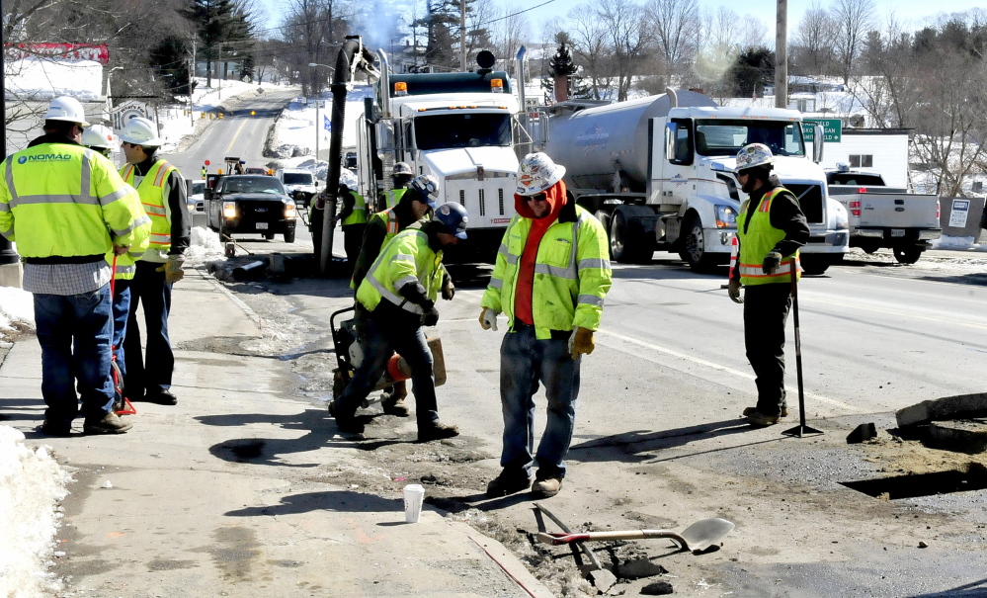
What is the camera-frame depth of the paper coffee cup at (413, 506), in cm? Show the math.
Edge pixels: (413, 484), (413, 523)
Real span across the line of sight: about 19.0 cm
Span in the image = 523 - 484 = 39 px
Focal length: about 1080 px
Distance from the camera = focal length * real span / span in the image = 1080 * 19.0 / 39 = 526.2 cm
